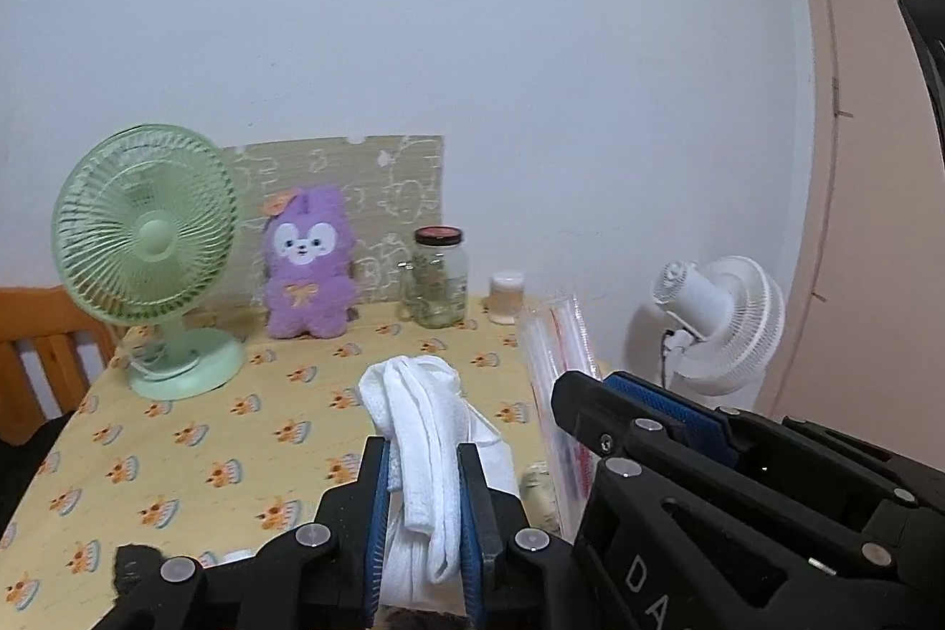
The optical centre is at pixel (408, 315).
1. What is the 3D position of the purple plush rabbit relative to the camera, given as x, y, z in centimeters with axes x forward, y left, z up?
(61.3, 15.4, 13.8)
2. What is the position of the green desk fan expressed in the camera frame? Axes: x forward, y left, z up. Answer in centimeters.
(36.8, 26.9, 12.5)
